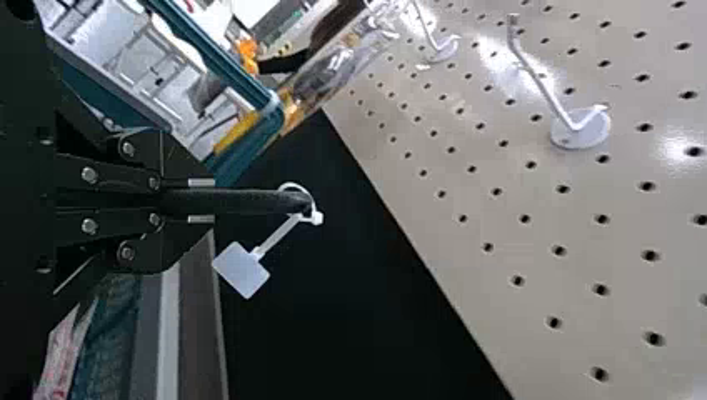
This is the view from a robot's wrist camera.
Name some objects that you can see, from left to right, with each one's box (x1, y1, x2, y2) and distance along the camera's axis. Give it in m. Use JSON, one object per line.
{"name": "clear plastic package", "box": [277, 2, 404, 135], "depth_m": 0.331}
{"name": "beige pegboard", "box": [327, 0, 707, 400], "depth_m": 0.197}
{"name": "white pegboard hook", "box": [412, 0, 460, 63], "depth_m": 0.365}
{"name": "white pegboard hook", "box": [507, 13, 610, 148], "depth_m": 0.234}

